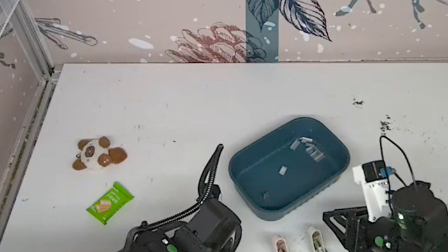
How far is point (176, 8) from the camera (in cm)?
114.8
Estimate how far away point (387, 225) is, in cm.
70.8
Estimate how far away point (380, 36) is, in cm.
122.3
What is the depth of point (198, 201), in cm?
68.2
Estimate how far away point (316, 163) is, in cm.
103.6
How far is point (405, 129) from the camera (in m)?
1.10
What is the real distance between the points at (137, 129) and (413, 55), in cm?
75.8
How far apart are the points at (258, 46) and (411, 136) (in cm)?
45.1
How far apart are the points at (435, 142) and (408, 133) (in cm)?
6.4
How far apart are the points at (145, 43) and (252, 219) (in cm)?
55.9
